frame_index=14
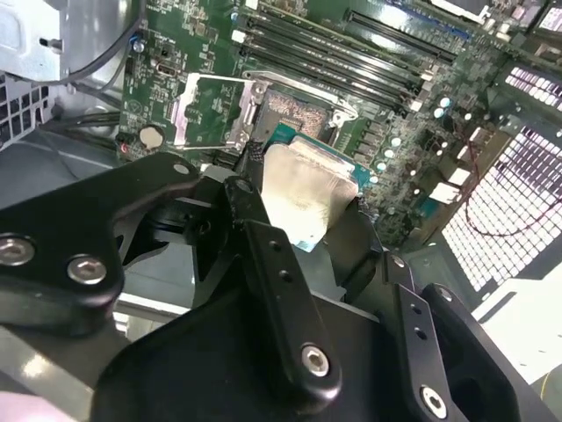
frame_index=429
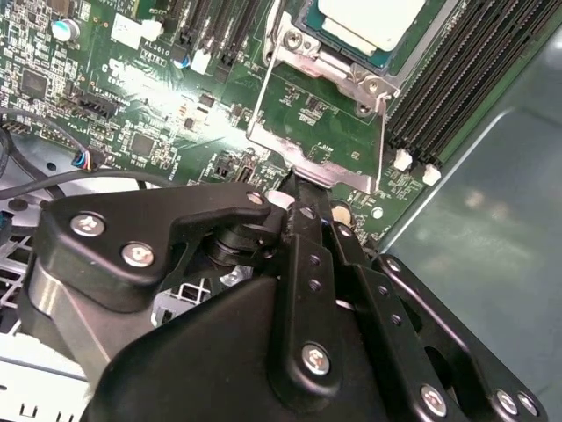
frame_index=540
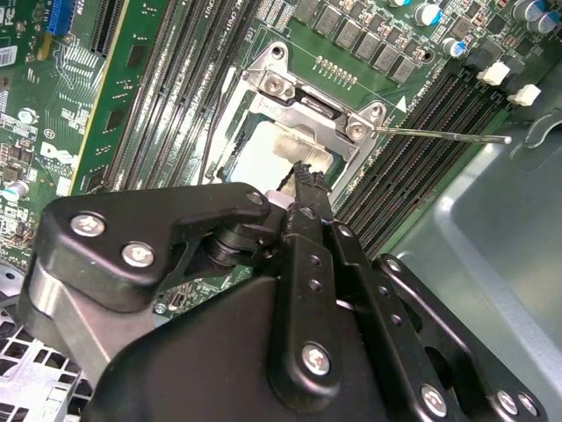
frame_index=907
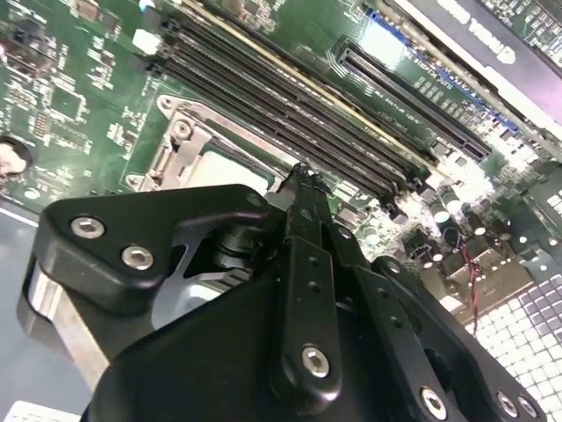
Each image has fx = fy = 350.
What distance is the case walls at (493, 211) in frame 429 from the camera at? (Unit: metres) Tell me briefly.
0.199 meters, roughly.
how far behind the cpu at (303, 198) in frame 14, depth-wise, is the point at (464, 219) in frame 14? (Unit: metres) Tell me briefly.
It's 0.149 meters farther away.
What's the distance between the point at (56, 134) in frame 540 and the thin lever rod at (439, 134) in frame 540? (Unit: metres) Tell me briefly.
Approximately 0.194 meters.
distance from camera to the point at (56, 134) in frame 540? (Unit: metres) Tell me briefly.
0.172 meters from the camera.
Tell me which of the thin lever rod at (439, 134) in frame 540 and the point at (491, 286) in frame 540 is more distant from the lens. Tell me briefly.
The thin lever rod at (439, 134) in frame 540 is further away.
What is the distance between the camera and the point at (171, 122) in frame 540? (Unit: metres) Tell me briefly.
Maybe 0.169 meters.
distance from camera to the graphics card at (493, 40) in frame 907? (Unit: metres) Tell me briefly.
0.087 meters.
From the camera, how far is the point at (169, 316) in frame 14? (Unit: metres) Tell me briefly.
Around 0.225 meters.
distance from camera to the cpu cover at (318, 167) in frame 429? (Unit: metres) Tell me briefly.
Around 0.164 meters.
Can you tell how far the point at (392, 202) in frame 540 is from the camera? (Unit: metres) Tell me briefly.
Looks like 0.197 meters.
